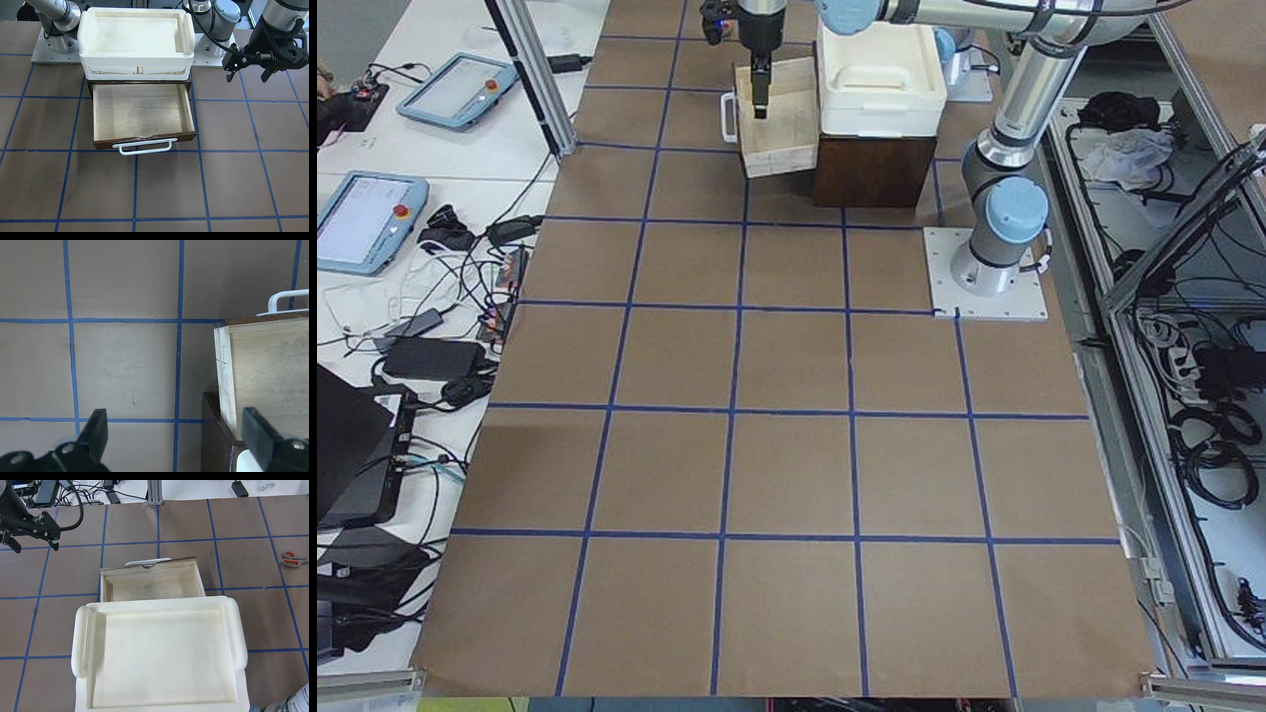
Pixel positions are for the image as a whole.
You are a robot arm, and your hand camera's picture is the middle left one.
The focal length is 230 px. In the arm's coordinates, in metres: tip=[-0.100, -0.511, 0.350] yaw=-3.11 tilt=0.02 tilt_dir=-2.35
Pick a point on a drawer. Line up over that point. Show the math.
Drawer: pixel (261, 375)
Where the gripper would land: (164, 342)
Gap right in the image ~ 0.165 m
Gap up in the image ~ -0.045 m
Image right, in the arm's axes = (cos(yaw), sin(yaw)) = (cos(-3.11), sin(-3.11)) = (-1.000, -0.032)
Image up, in the arm's axes = (-sin(yaw), cos(yaw)) = (0.032, -1.000)
Move = gap right * image right + gap up * image up = 0.165 * (-1.000, -0.032) + (-0.045) * (0.032, -1.000) = (-0.166, 0.040) m
Target = tip + move = (-0.100, -0.511) + (-0.166, 0.040) = (-0.266, -0.471) m
Distance to move = sqrt((-0.166)**2 + 0.040**2) = 0.171 m
Lined up already (within 0.02 m)? 0.171 >= 0.02, so no
